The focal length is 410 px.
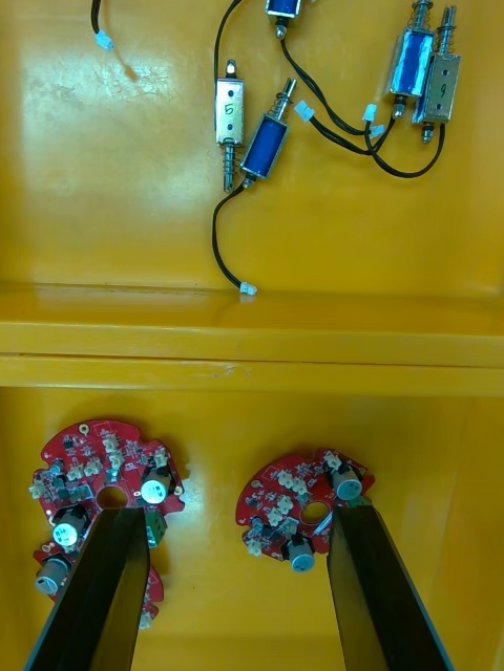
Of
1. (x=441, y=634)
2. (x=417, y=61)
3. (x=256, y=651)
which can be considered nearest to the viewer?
(x=417, y=61)

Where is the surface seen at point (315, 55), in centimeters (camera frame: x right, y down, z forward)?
(3.8, -13.9, 20.9)

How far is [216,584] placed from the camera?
297 millimetres

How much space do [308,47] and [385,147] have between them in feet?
0.212

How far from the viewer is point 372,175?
225mm

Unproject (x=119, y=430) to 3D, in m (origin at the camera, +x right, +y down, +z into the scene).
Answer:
(-0.074, 0.064, 0.250)

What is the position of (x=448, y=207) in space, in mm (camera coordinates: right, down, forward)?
(116, -67, 231)

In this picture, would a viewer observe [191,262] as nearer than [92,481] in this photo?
Yes

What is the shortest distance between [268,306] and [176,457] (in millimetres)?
123

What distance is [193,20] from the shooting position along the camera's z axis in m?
0.204

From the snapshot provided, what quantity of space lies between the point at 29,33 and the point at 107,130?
0.057 m

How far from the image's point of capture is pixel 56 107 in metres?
0.214

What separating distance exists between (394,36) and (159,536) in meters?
0.310

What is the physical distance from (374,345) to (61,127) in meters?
0.195

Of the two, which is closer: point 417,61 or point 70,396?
point 417,61

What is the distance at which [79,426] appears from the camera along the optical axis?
0.250m

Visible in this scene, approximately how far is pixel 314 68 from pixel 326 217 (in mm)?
76

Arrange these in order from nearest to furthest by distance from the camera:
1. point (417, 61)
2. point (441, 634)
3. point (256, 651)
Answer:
point (417, 61), point (441, 634), point (256, 651)

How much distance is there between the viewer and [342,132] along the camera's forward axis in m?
0.219

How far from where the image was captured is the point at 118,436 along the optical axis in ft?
0.821

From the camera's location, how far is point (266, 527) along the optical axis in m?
0.269

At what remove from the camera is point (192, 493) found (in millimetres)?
276
